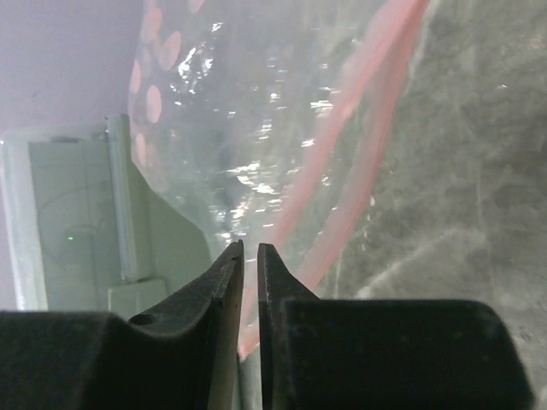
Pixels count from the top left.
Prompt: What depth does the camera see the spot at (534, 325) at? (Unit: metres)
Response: 0.141

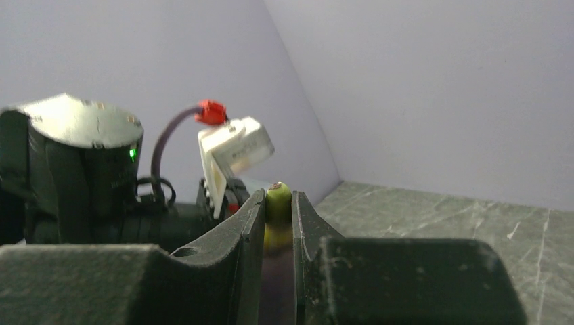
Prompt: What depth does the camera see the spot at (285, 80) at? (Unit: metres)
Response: 0.863

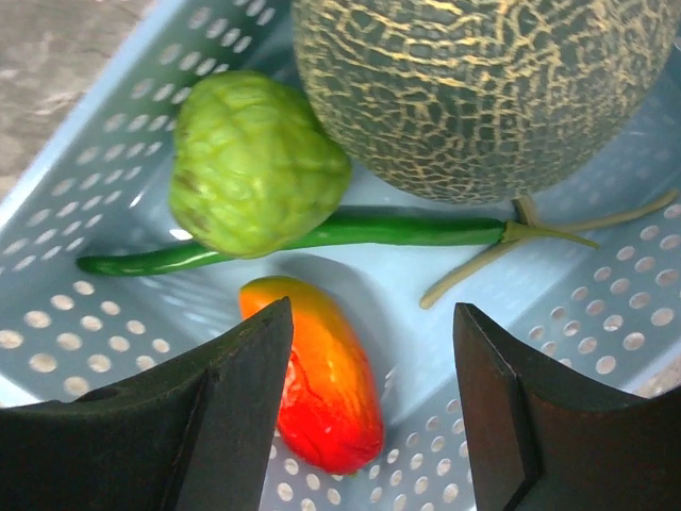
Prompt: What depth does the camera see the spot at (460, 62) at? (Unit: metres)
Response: 0.106

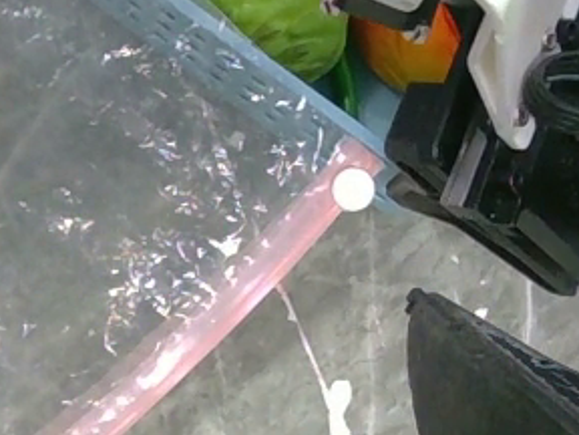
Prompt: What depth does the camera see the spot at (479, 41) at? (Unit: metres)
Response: 0.198

